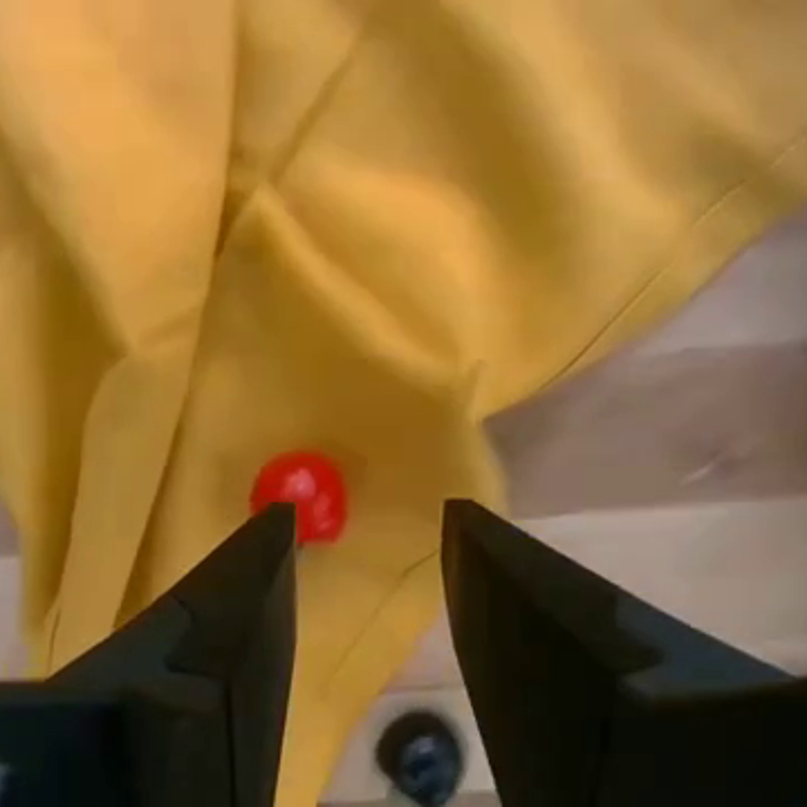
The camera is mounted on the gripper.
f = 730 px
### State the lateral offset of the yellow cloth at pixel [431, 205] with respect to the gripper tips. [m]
right by 0.020

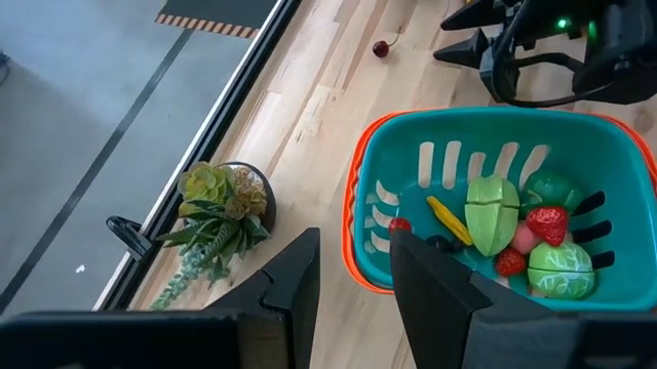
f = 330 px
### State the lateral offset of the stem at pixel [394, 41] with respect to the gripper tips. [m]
right by 0.078

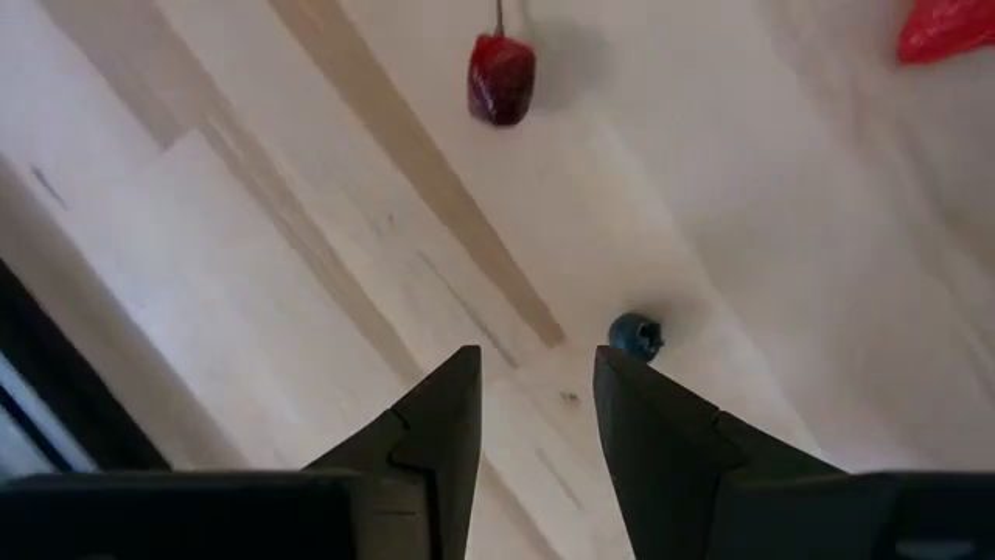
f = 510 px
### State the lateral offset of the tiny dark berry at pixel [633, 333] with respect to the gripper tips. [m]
right by 0.027

